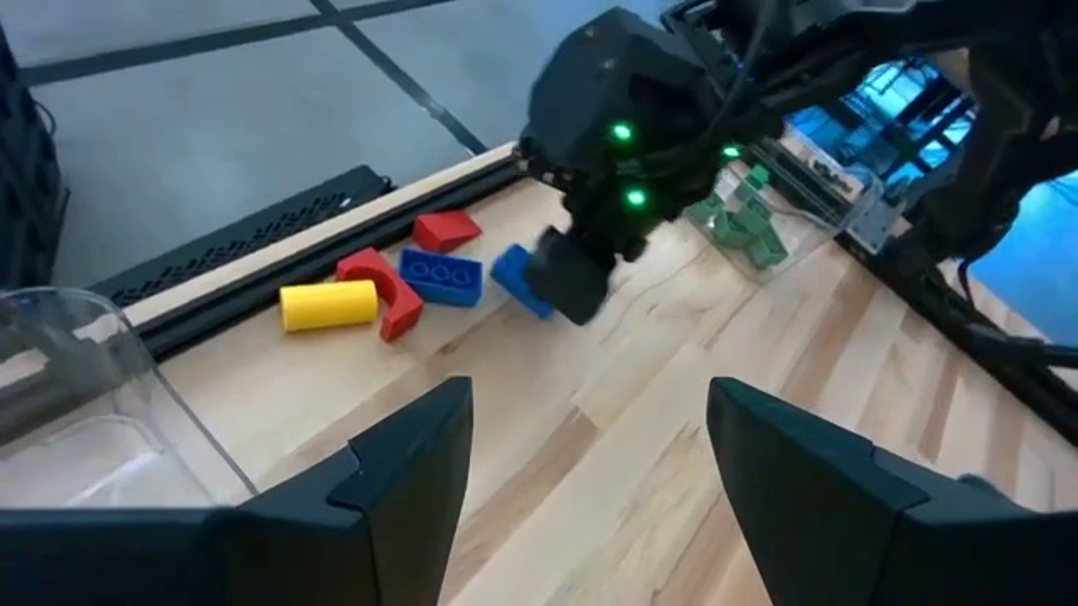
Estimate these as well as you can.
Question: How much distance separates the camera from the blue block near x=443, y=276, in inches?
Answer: 16.7 inches

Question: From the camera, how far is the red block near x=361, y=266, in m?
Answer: 0.388 metres

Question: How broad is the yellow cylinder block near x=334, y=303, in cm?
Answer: 2.9 centimetres

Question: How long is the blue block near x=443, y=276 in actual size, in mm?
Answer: 64 millimetres

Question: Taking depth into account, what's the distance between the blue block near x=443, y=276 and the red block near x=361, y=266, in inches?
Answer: 2.5 inches

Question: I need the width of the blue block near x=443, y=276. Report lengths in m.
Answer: 0.039 metres

